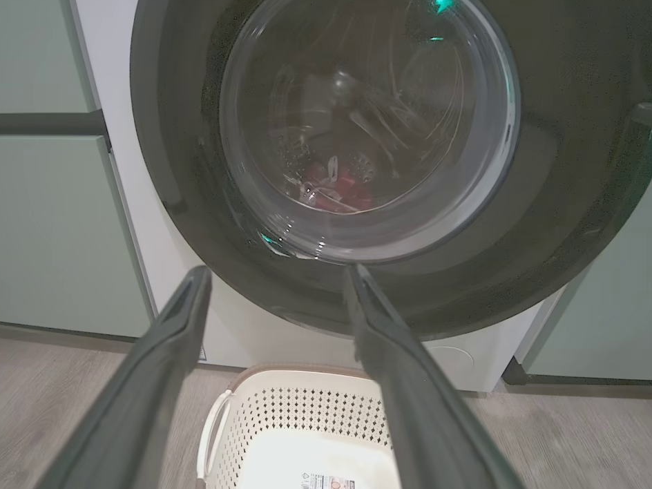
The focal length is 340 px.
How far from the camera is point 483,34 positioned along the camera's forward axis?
1.109ft

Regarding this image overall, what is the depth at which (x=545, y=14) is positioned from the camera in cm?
30.1

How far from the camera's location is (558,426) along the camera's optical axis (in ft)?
2.070

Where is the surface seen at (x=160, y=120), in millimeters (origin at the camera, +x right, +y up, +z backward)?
(-181, 137, -352)

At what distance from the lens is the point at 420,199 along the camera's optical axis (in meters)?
0.446

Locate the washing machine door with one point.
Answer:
(572, 202)

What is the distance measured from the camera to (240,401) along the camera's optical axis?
0.498m

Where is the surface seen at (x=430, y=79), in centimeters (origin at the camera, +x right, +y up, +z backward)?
(11.1, 17.7, -37.1)

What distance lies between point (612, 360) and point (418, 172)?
476 millimetres

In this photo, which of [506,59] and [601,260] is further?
[601,260]

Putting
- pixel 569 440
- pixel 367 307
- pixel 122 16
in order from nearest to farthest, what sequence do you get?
pixel 367 307 → pixel 122 16 → pixel 569 440

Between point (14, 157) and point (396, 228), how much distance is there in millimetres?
532

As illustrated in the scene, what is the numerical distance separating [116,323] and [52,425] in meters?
0.214

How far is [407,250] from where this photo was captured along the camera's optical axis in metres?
0.446

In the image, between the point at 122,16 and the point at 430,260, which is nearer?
the point at 122,16

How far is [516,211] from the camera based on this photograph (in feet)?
1.281

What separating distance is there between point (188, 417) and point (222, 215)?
1.302 feet

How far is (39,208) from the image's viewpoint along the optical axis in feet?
1.509
